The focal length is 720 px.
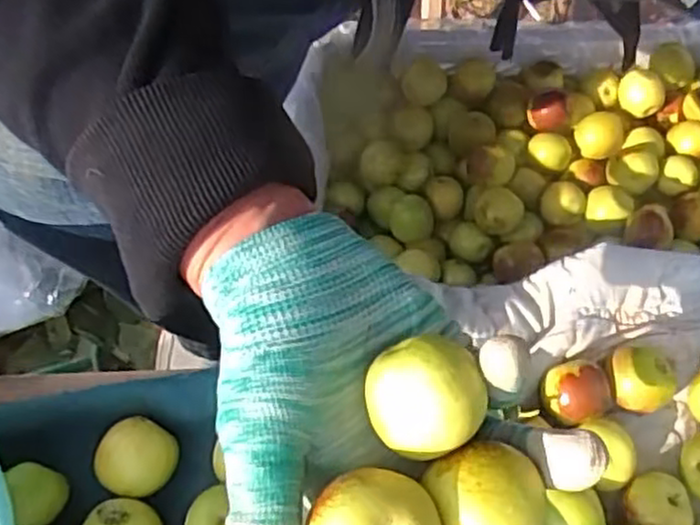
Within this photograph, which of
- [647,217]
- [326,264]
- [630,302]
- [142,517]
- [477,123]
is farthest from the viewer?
[477,123]

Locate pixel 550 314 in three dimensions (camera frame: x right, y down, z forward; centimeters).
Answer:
(11.3, 2.9, 39.8)

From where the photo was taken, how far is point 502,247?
572mm

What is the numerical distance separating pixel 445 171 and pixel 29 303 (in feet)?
1.222

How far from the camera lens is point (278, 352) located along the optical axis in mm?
220

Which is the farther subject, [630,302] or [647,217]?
[647,217]

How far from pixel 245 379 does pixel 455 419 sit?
2.52 inches

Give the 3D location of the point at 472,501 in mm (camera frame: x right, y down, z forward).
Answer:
(36, 70, 210)

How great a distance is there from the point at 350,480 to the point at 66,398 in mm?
227

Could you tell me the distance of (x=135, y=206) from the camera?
9.71 inches

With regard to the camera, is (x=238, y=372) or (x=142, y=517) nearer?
(x=238, y=372)

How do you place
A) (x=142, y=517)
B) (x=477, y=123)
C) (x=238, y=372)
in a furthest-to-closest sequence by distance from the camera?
(x=477, y=123) > (x=142, y=517) > (x=238, y=372)

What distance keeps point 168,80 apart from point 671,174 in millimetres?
460

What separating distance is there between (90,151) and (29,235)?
7.21 inches

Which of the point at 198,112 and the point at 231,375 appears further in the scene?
the point at 198,112

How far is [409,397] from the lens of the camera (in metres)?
0.218

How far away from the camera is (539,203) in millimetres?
591

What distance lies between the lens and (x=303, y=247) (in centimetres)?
24.4

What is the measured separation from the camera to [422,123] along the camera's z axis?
0.626 m

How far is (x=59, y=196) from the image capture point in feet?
1.198

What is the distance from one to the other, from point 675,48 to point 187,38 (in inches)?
19.96

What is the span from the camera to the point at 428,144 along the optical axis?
2.074 feet

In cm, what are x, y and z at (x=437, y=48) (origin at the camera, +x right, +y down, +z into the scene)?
(7.9, -19.1, 63.3)
